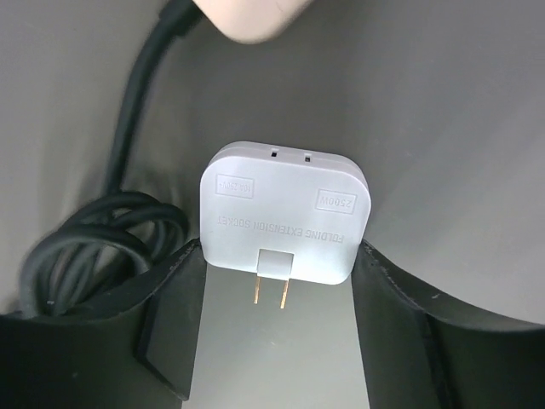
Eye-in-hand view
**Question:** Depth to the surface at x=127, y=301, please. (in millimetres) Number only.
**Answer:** 75

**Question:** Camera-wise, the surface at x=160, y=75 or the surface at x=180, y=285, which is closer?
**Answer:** surface at x=180, y=285

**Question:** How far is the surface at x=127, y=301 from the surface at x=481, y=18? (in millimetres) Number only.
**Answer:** 130

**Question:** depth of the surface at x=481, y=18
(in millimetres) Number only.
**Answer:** 104

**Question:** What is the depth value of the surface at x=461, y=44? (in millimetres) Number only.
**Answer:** 107

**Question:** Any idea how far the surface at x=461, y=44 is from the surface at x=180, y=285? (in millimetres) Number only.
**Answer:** 117

